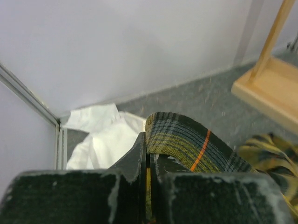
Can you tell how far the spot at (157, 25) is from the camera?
roughly 0.598 m
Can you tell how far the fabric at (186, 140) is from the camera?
roughly 0.104 m
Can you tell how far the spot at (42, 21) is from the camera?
roughly 0.512 m
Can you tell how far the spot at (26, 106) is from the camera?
roughly 0.672 m
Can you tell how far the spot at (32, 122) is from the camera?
roughly 0.682 m
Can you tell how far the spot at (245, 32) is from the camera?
roughly 0.714 m
